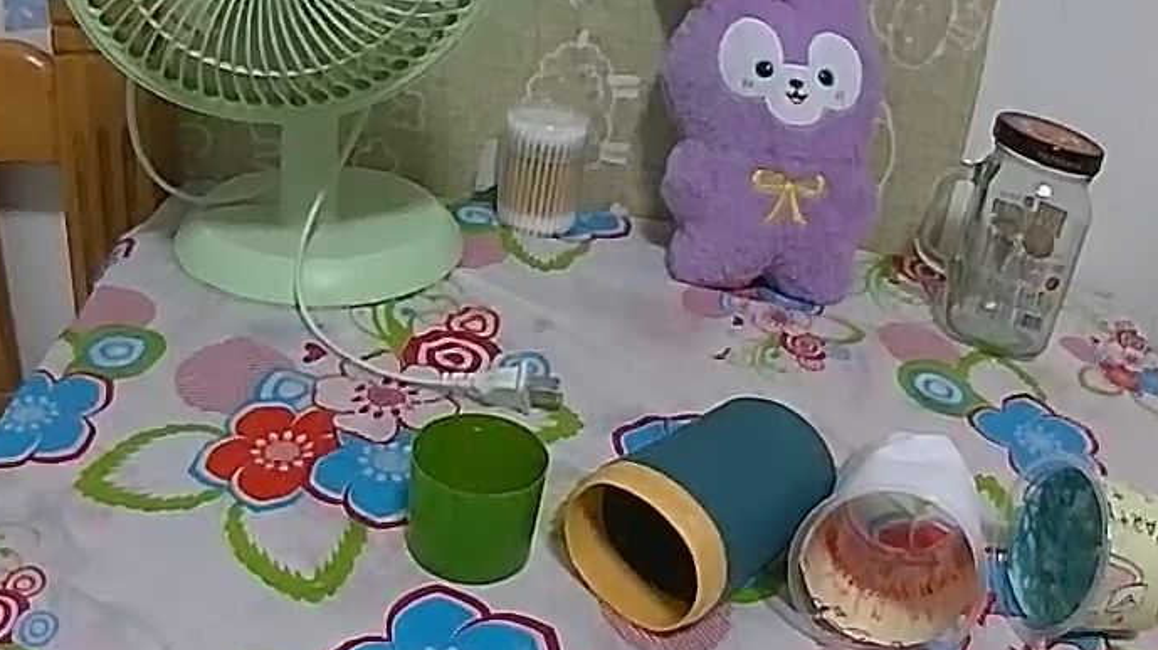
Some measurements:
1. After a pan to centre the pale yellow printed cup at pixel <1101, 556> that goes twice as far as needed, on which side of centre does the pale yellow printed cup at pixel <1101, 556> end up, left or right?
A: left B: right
A
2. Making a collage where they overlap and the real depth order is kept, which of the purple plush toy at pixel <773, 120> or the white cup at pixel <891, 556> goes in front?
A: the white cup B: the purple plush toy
A
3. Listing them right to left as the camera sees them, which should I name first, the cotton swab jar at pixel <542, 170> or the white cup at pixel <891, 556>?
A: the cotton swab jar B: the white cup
B
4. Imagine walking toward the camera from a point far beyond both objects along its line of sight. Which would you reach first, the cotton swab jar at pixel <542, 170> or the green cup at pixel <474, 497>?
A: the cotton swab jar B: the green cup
A
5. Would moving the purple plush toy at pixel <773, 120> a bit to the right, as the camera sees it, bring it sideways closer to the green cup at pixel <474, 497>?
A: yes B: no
B
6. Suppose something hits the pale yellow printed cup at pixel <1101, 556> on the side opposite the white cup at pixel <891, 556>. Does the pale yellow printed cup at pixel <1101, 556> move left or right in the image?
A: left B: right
A
